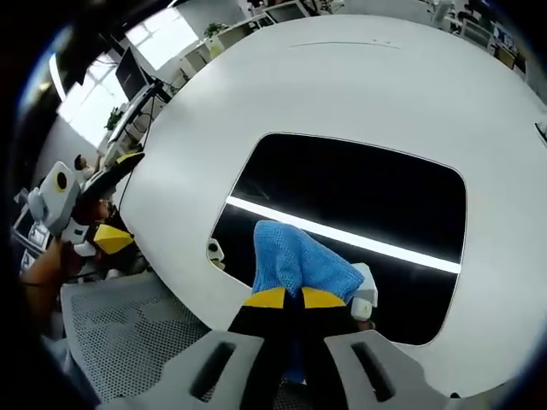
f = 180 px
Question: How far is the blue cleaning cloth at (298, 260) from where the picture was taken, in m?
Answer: 0.116 m

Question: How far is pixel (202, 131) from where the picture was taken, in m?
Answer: 0.281 m

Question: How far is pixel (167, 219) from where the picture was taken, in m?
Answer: 0.227 m

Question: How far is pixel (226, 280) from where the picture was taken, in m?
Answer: 0.160 m

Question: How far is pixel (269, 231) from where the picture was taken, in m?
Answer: 0.128 m

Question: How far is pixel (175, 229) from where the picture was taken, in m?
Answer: 0.213 m

